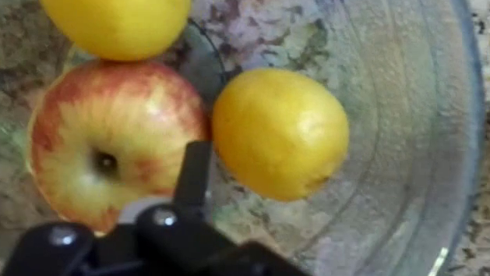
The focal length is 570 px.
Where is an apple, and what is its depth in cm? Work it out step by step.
Pixel: (118, 118)
Opposite edges: (35, 181), (194, 90)
Size in the image = sqrt((194 - 35)**2 + (181 - 90)**2) = 183 px
Physical size ~ 7.9 cm
Distance from the camera = focal length * physical size / size in the image = 570 * 7.9 / 183 = 24.6 cm
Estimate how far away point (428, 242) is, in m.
0.228
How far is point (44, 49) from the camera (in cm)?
29.7
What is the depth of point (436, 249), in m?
0.224
